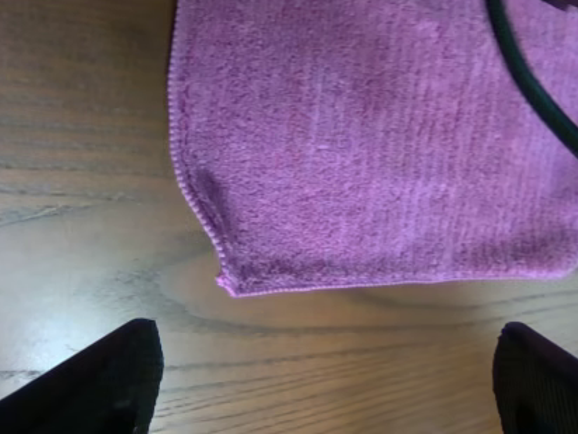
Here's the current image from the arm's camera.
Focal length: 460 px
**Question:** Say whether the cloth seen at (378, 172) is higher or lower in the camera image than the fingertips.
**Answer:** higher

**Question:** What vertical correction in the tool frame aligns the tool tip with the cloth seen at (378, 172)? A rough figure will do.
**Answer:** down 3 centimetres

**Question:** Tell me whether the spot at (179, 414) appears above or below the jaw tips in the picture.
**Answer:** below

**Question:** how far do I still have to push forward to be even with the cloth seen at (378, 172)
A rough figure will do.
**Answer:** 15 centimetres

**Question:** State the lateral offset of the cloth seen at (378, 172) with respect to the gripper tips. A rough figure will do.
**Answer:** right 3 centimetres

